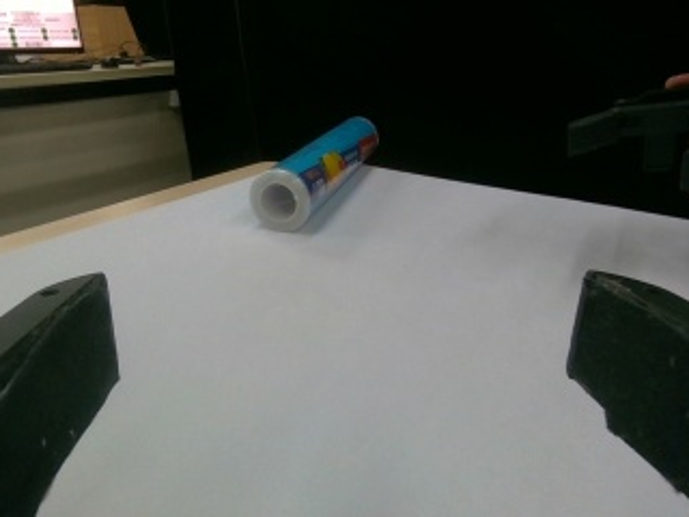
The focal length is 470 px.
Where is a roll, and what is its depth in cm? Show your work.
Position in the image: (293, 188)
Endpoints: (295, 151), (335, 191)
Span in the image = sqrt((335 - 295)^2 + (191 - 151)^2) = 57 px
Real span: about 5.5 cm
Distance = focal length * real span / span in the image = 470 * 5.5 / 57 = 45.4 cm
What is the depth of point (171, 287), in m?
0.341
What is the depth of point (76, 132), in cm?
158.8
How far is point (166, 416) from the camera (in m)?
0.227
